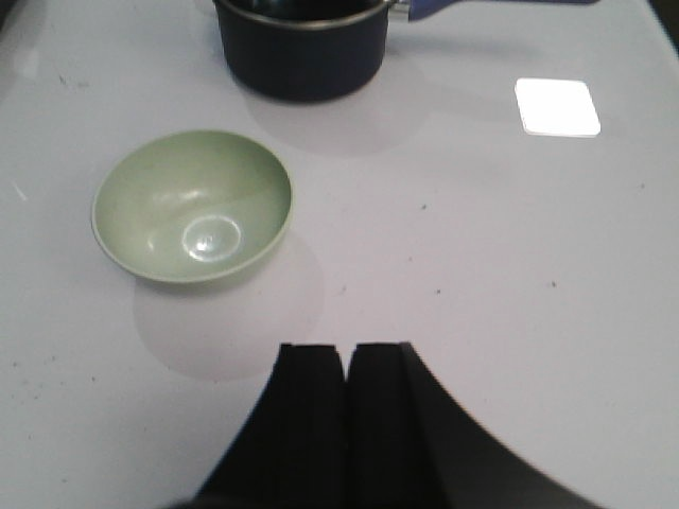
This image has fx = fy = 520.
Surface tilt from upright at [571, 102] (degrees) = 90
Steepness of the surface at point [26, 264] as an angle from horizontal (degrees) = 0
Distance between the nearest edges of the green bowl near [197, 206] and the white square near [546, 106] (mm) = 242
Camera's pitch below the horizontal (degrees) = 57
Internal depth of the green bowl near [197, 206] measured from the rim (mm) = 51
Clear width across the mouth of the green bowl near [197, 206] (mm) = 130
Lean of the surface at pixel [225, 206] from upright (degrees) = 88
